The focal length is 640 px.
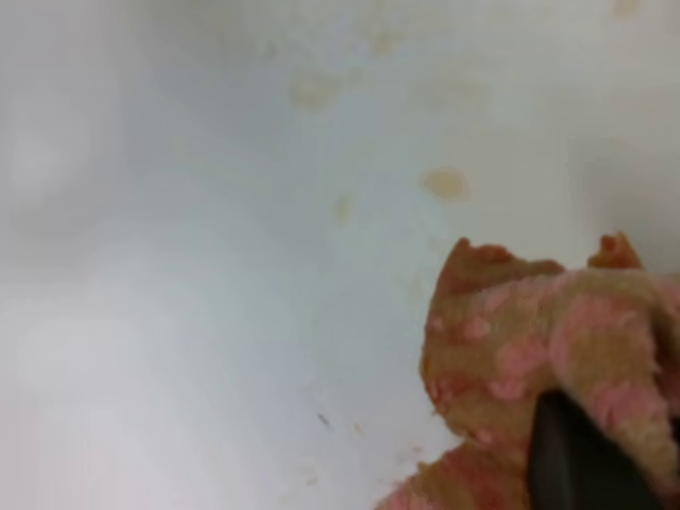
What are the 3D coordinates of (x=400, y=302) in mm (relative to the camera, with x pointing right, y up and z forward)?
(23, -9, 207)

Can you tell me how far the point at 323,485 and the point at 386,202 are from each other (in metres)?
0.094

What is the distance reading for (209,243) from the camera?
235 mm

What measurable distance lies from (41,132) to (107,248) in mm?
59

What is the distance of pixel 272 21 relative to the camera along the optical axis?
0.235 metres

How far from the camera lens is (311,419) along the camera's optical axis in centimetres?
21.4

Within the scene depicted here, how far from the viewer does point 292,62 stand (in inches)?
9.03

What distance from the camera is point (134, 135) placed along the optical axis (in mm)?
251

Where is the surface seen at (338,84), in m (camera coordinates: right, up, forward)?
(0.003, 0.065, 0.222)

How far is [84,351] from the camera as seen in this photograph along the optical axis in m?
0.248

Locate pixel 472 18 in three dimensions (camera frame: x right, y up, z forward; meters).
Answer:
(0.046, 0.082, 0.208)

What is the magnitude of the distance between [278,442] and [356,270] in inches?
2.50

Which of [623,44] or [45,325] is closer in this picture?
[623,44]

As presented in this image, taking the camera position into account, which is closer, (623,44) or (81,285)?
(623,44)

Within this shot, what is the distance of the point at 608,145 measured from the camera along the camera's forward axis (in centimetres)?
19.5

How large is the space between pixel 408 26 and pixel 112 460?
0.609 feet

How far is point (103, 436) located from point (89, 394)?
16mm

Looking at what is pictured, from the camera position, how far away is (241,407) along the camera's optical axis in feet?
0.734

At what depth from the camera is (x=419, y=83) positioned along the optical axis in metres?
0.213

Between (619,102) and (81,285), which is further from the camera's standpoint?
(81,285)

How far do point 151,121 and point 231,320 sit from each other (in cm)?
8.4
